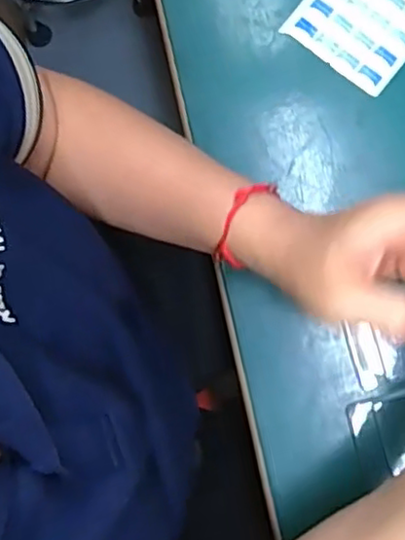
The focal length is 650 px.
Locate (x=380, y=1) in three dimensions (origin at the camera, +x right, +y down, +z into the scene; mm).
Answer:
(133, -202, 448)

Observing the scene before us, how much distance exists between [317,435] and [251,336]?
7.8cm

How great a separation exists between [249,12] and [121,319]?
0.839ft

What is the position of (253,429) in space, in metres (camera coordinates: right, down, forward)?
(0.037, 0.105, 0.464)

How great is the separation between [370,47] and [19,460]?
0.354 meters

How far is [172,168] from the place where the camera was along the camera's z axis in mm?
394

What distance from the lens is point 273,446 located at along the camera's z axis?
0.459 m

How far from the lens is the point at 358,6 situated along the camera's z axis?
0.451 metres

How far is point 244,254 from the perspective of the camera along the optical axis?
14.90 inches

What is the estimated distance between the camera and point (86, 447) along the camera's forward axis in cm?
30.5

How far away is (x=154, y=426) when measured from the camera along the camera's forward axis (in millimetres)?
381

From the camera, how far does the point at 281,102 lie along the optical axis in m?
0.468

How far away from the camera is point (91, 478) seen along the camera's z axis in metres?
0.302

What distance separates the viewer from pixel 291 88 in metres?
0.467

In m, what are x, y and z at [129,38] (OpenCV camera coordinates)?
(-0.145, -0.464, 1.250)

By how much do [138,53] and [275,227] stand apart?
3.327 ft
